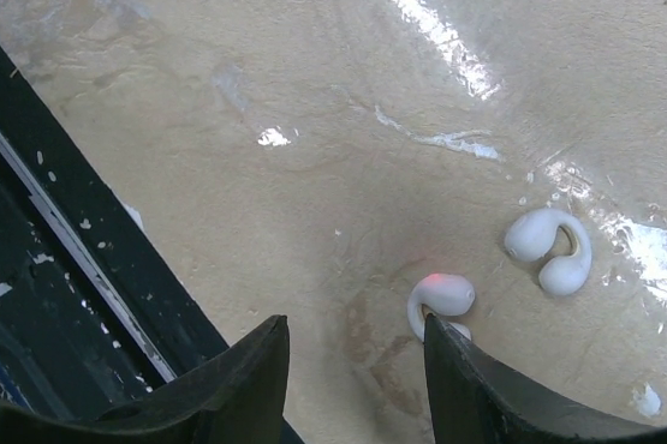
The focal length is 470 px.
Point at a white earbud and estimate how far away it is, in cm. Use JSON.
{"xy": [530, 238], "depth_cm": 14.1}
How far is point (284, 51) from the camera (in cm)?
17.3
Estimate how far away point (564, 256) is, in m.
0.151
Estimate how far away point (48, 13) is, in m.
0.201
